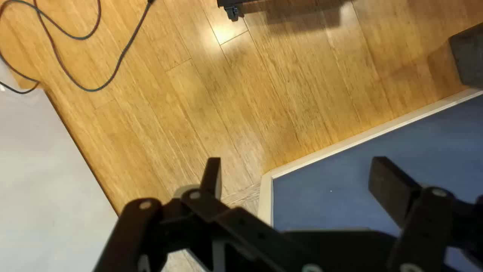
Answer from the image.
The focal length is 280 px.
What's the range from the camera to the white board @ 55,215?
Roughly 1.042 m from the viewpoint.
